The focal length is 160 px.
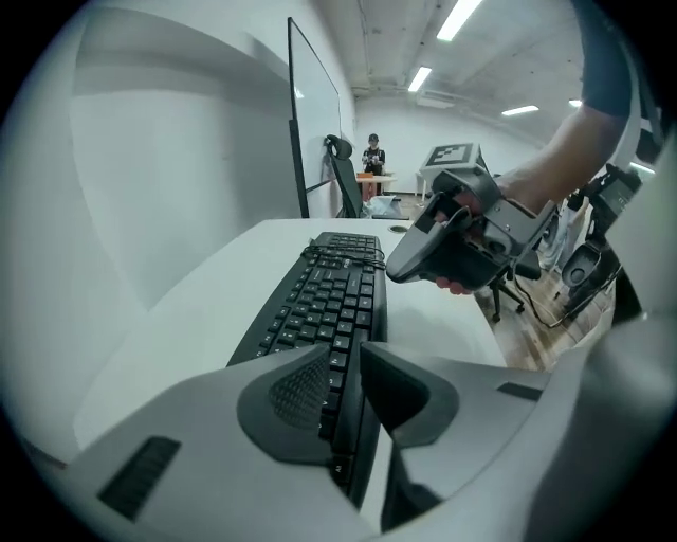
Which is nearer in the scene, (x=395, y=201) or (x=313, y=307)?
(x=313, y=307)

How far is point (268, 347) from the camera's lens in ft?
0.48

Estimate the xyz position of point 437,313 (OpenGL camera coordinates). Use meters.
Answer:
(0.143, -0.066, -0.207)

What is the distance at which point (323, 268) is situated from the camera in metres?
0.26

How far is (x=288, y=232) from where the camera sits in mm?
476

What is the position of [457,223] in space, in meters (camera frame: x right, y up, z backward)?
(0.117, 0.044, -0.134)

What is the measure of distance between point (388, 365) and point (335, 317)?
0.348 ft

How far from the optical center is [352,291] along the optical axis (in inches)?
8.53

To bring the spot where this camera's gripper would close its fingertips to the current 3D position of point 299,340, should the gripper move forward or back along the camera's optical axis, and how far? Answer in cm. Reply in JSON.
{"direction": "forward", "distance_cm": 4.8}

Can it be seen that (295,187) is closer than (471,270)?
No

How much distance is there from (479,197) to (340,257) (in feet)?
0.73

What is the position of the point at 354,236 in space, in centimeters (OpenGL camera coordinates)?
(3.7, 7.5, -36.4)

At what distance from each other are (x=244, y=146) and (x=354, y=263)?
0.83 m

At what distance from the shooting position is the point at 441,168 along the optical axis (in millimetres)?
134

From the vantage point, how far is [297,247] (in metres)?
0.39

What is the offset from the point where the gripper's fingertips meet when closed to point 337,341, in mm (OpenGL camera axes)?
(-9, -22, -46)

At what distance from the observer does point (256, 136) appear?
0.64 m

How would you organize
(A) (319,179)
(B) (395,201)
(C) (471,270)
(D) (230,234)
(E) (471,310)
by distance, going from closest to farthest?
(C) (471,270) < (E) (471,310) < (D) (230,234) < (A) (319,179) < (B) (395,201)

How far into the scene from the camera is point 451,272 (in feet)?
0.51

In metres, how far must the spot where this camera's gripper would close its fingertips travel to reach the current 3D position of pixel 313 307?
0.09

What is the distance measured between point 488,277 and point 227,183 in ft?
2.84

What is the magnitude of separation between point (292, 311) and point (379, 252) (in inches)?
7.91

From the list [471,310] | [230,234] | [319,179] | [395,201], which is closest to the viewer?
[471,310]

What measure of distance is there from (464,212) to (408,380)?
0.16 metres

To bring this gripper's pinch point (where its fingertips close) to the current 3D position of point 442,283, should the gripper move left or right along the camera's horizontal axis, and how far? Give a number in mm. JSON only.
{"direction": "right", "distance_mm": 115}

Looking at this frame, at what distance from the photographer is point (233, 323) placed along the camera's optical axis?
0.21 m
